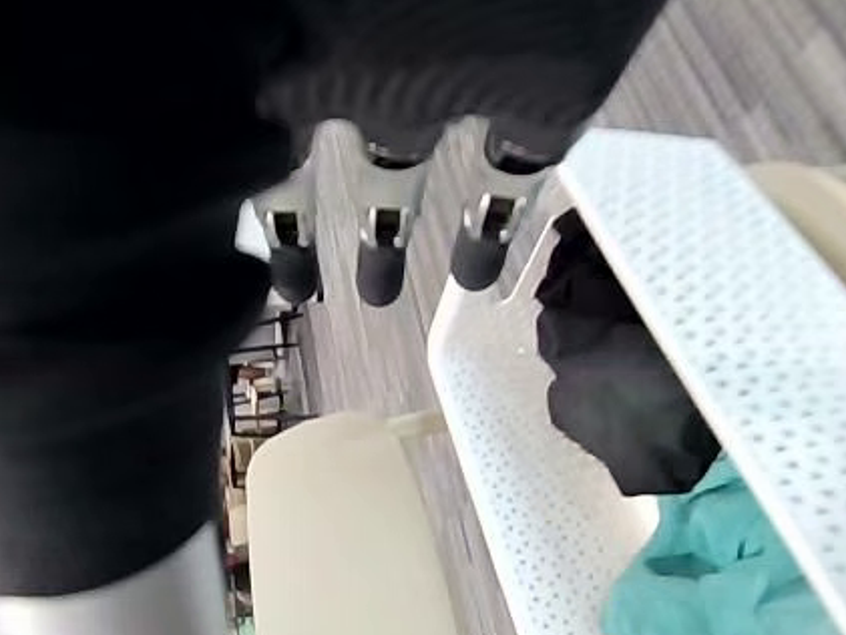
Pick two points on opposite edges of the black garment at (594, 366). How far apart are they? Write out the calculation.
Real span ≈ 17.2 cm
Edges: (543, 282), (673, 493)
Span in the image = √((673 - 543)² + (493 - 282)²) = 248 px
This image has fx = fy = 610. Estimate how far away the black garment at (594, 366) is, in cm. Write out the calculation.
Depth = focal length × real span / span in the image = 610 × 17.2 / 248 = 42.3 cm
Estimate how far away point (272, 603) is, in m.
0.618
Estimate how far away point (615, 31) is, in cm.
6.5
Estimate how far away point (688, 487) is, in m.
0.374
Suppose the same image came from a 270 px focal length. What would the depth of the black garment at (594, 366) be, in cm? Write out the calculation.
Depth = focal length × real span / span in the image = 270 × 17.2 / 248 = 18.7 cm
